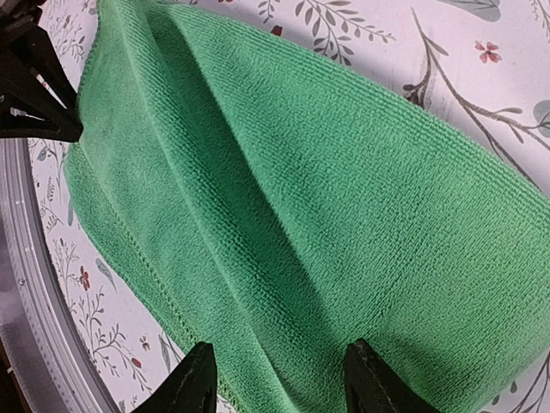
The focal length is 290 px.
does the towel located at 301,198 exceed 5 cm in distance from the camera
yes

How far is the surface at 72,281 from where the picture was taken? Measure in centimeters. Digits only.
20.6

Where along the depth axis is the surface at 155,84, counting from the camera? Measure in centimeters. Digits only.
10.9

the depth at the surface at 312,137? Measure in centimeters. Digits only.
9.7

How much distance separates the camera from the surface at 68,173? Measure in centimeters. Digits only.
17.6

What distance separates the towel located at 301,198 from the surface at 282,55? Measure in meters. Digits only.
0.052

